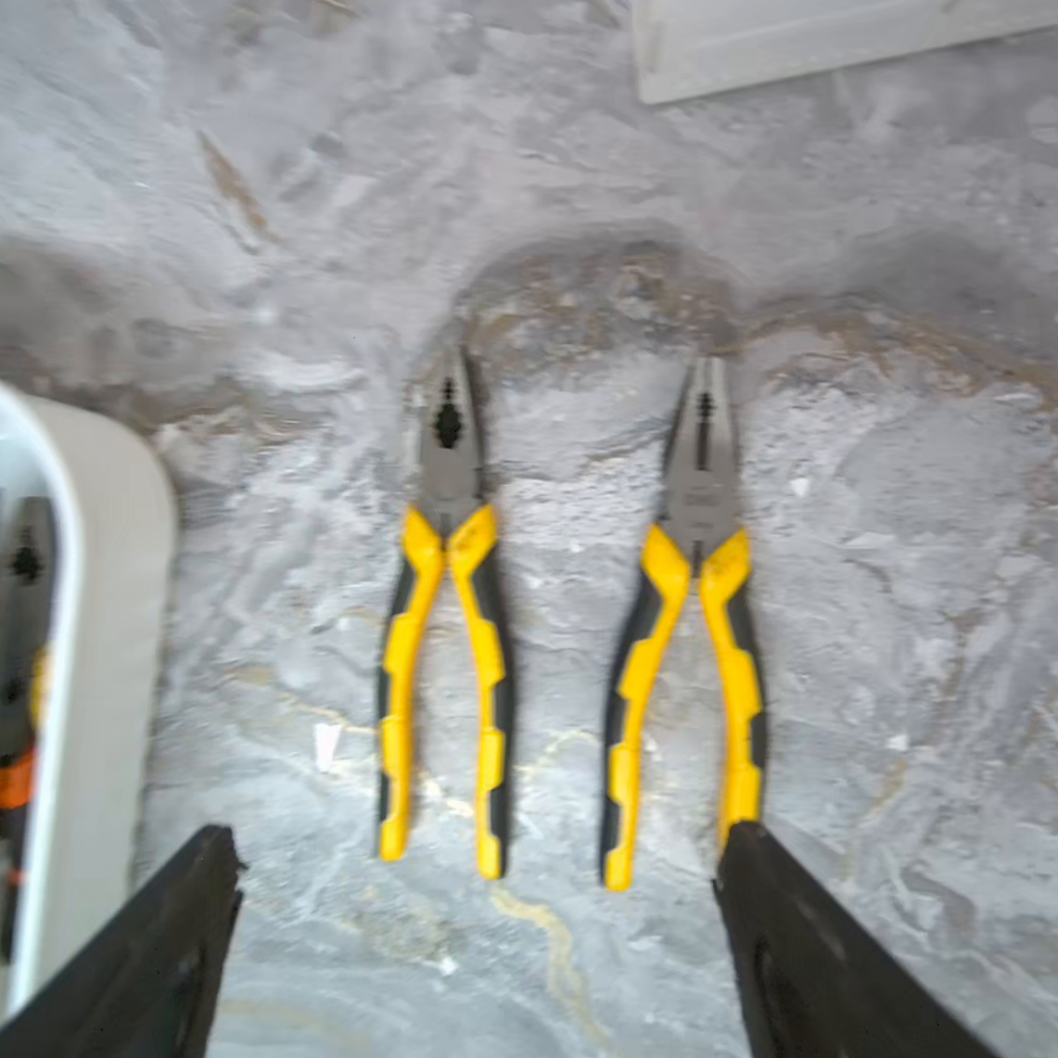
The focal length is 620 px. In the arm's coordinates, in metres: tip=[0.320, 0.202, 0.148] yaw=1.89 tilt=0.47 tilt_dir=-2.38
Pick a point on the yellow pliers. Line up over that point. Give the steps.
Yellow pliers: pixel (449, 524)
Spot straight below the gripper: (570, 640)
Offset right in the image ≈ -0.042 m
Offset up in the image ≈ 0.040 m
Image right, in the arm's axes = (cos(yaw), sin(yaw)) = (cos(1.89), sin(1.89)) = (-0.314, 0.949)
Image up, in the arm's axes = (-sin(yaw), cos(yaw)) = (-0.949, -0.314)
Move = offset right × image right + offset up × image up = -0.042 × (-0.314, 0.949) + 0.040 × (-0.949, -0.314) = (-0.025, -0.052) m
New position = tip + move = (0.320, 0.202) + (-0.025, -0.052) = (0.295, 0.150) m
Distance to move = √((-0.025)² + (-0.052)²) = 0.058 m
Lined up already (within 0.02 m)? 0.058 ≥ 0.02, so no
